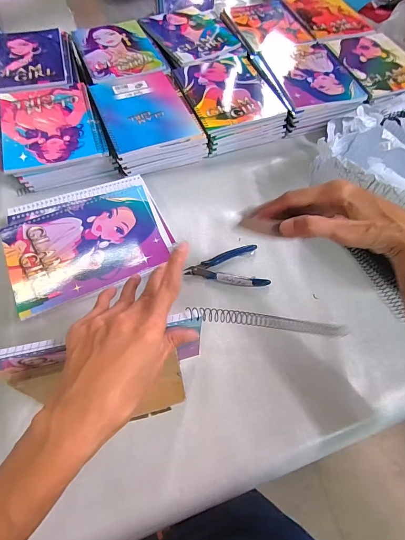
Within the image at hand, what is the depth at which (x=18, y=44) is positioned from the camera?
672 mm

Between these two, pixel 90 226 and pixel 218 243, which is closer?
pixel 90 226

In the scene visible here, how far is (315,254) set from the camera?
51.0 centimetres

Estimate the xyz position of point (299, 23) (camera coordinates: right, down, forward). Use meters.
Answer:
(0.224, -0.571, 0.742)

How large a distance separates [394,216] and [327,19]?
2.433 feet

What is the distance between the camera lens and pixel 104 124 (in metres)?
0.550

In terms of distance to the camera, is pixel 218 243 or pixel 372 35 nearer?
pixel 218 243

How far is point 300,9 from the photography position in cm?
79.1

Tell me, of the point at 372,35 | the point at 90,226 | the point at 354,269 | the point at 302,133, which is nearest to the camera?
the point at 90,226

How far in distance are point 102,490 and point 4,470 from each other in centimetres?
15.9

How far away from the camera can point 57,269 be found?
40.9 centimetres

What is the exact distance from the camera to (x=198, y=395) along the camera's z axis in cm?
39.4

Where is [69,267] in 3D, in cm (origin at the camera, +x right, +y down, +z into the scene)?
(-17.1, -0.3, 41.1)

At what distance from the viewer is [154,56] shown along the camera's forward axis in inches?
25.95

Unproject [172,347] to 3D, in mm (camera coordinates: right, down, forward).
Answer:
(-26, 67, 276)

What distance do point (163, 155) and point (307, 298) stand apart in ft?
1.104

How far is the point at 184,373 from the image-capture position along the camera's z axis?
40.8 centimetres

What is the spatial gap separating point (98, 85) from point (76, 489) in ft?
2.115

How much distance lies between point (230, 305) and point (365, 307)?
0.640ft

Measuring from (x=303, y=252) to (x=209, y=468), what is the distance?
0.330 m

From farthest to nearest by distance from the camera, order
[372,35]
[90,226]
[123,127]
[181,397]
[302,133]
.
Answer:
[372,35] > [302,133] > [123,127] > [90,226] > [181,397]

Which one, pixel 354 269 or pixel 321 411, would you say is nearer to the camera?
pixel 321 411

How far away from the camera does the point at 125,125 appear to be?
0.548 meters
